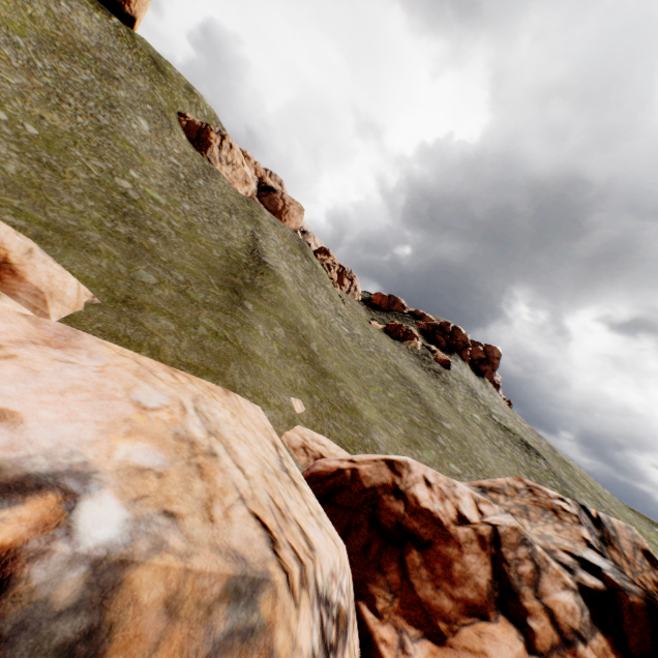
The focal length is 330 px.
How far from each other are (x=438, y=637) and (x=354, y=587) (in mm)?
1936

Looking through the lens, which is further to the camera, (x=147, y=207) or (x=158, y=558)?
(x=147, y=207)

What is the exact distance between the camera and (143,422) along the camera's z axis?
343 centimetres

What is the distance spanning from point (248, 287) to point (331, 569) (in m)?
23.0

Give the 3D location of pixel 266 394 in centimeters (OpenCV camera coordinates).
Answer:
(-298, 313, 1578)

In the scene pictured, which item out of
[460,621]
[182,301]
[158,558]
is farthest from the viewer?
[182,301]

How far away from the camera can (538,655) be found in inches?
272

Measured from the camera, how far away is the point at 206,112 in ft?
226

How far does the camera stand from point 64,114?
26.4 m

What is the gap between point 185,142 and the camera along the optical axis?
48.6 metres

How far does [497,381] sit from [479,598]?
2669 inches

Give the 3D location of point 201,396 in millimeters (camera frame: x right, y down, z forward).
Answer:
(-1958, 1038, 5078)

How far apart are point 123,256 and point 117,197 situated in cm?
847

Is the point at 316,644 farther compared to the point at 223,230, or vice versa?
the point at 223,230

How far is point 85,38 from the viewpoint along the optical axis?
138ft

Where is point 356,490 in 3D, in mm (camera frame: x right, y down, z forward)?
(706, 4167, 8537)

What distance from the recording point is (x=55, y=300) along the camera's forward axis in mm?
11489

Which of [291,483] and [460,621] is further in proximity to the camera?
[460,621]

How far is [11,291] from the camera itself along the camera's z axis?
1059 cm

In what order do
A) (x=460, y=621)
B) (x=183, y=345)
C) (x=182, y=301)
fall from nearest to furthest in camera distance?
(x=460, y=621) < (x=183, y=345) < (x=182, y=301)

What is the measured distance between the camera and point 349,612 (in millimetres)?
4955

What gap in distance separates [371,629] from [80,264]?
1735 centimetres

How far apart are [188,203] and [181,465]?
114 ft
